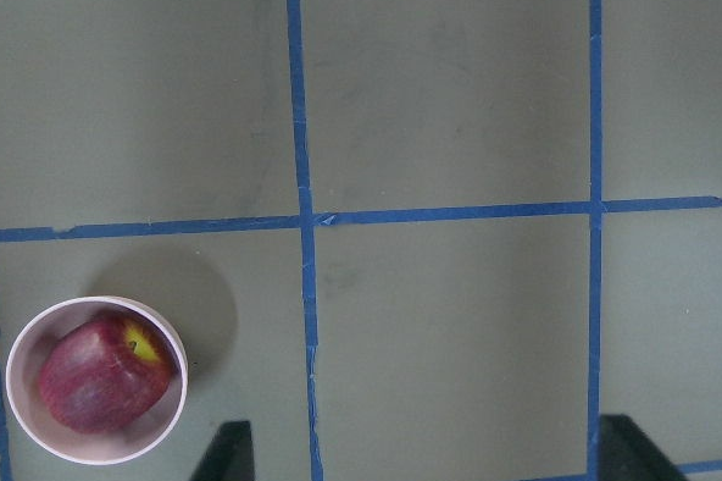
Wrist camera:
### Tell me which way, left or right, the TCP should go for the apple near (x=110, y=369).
left

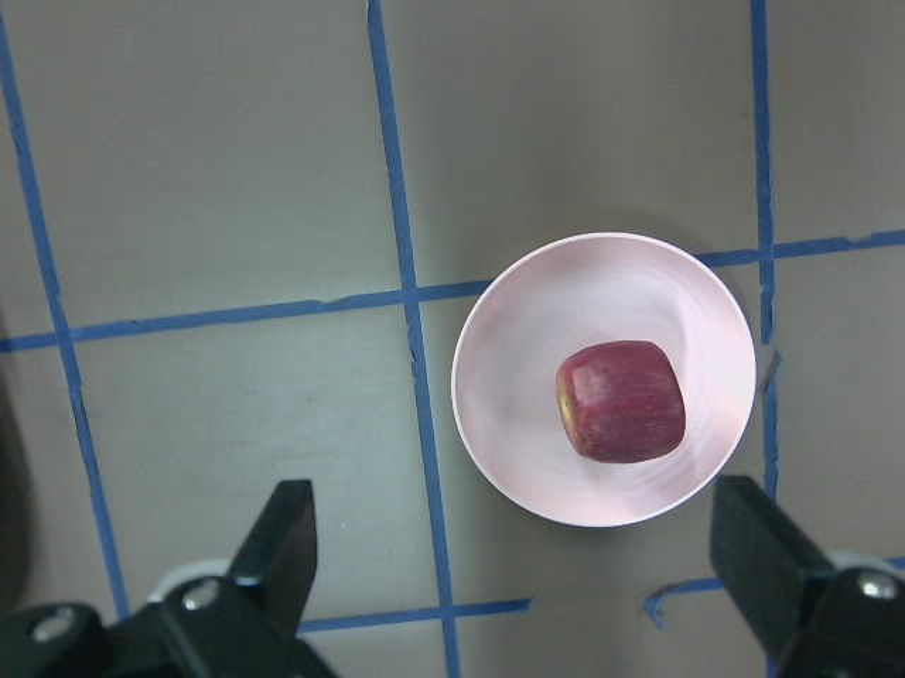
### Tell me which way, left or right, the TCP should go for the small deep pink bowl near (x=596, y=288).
right

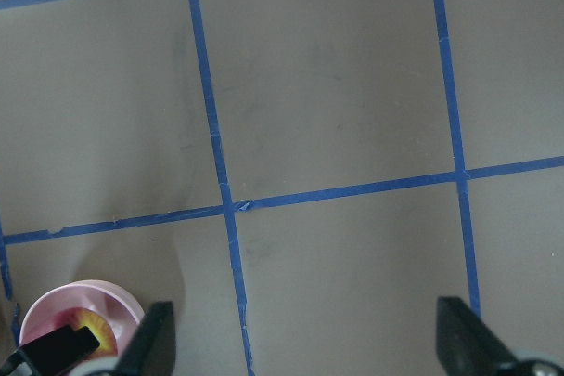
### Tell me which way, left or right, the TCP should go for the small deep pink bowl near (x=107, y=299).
left

